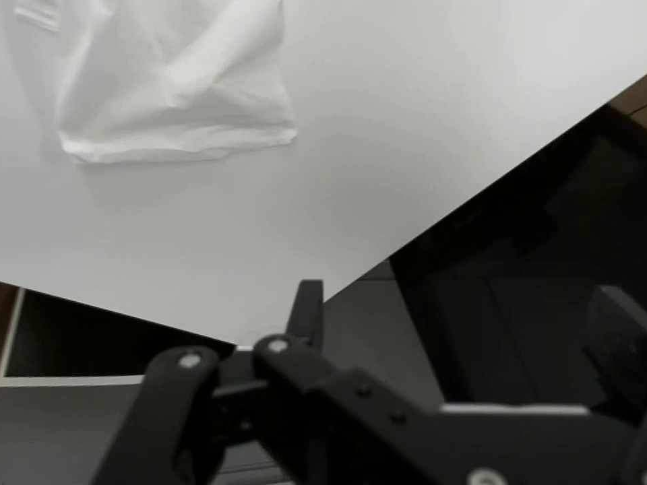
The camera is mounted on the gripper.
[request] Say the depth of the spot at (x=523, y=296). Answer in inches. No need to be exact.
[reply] 29 inches
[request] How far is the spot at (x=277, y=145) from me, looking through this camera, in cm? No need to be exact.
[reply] 52 centimeters
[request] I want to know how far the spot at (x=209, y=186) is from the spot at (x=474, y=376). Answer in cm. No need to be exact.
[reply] 51 centimeters
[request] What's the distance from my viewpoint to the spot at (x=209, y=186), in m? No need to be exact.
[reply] 0.55 meters
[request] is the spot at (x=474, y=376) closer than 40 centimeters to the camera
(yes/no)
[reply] No
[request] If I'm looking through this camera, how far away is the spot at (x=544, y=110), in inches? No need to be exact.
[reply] 21 inches
